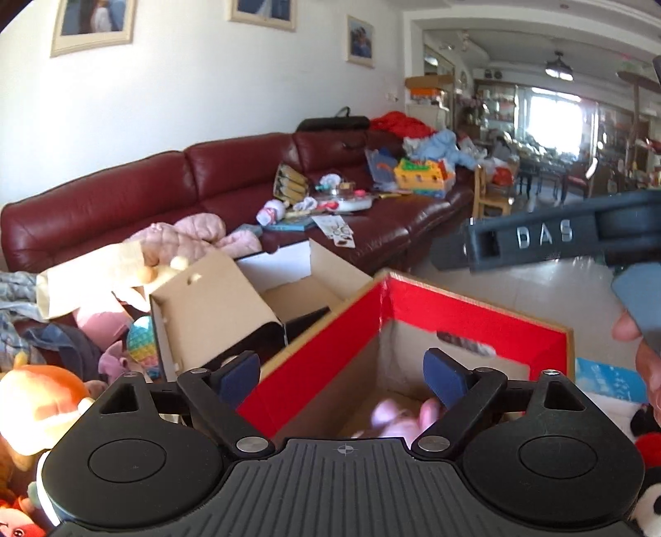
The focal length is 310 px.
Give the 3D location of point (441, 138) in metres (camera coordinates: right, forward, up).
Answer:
(0.849, 2.411, 1.245)

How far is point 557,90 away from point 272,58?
4.94m

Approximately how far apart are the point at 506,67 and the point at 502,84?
0.36 meters

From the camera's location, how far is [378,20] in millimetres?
2160

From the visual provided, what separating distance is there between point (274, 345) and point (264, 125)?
5.317ft

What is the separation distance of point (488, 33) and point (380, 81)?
2174 mm

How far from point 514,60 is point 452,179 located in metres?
4.03

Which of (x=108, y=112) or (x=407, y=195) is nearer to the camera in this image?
(x=108, y=112)

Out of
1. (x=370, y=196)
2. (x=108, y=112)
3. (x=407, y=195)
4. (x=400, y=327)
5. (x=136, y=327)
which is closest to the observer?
(x=400, y=327)

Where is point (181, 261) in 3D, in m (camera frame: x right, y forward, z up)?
(-0.417, 0.715, 0.048)

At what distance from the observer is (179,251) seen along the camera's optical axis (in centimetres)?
91.3

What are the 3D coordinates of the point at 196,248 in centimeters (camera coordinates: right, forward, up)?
(-51.0, 97.4, 11.2)

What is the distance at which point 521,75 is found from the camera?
3.89 metres

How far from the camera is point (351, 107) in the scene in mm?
2270

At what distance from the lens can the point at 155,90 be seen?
107.9cm

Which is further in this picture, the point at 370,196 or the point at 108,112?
the point at 370,196

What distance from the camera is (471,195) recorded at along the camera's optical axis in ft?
8.03

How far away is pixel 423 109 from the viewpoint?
275.5 centimetres

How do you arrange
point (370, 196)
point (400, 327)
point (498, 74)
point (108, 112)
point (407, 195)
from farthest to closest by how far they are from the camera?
point (498, 74)
point (407, 195)
point (370, 196)
point (108, 112)
point (400, 327)

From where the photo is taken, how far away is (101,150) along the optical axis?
3.174ft

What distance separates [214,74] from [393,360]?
1.69 meters

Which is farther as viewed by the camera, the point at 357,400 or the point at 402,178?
the point at 402,178

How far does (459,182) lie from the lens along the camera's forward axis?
2418 millimetres
